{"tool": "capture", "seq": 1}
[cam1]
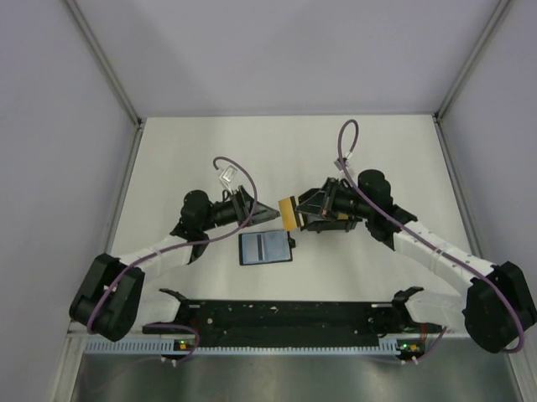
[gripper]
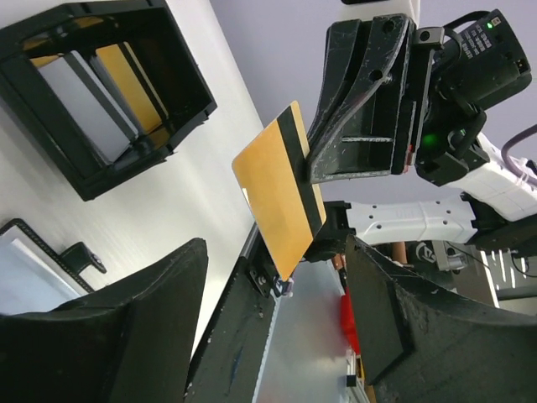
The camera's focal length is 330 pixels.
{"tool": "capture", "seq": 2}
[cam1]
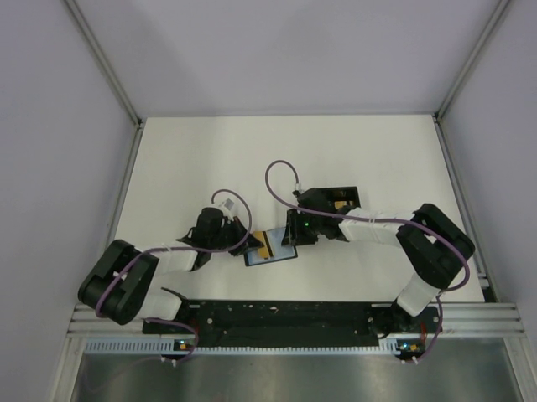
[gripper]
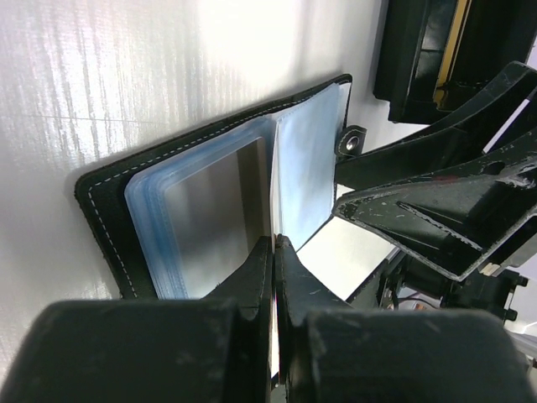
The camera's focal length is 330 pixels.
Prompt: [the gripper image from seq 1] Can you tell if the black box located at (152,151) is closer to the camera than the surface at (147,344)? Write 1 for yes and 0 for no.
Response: 0

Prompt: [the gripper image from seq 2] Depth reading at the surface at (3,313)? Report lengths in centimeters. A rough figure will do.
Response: roughly 9 cm

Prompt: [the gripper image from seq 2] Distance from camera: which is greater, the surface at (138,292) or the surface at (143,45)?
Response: the surface at (138,292)

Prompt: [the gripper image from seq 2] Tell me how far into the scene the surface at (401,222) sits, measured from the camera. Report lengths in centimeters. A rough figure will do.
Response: roughly 18 cm

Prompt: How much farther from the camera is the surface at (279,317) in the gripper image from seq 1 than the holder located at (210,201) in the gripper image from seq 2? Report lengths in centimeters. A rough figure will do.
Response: 43 cm

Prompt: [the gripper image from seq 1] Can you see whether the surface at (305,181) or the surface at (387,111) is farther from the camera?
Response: the surface at (387,111)

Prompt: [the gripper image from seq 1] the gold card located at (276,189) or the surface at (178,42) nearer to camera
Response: the gold card located at (276,189)

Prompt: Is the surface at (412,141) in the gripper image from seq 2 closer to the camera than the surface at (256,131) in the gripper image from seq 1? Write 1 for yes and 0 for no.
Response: 1

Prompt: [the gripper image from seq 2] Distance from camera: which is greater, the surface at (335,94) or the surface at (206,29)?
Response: the surface at (335,94)

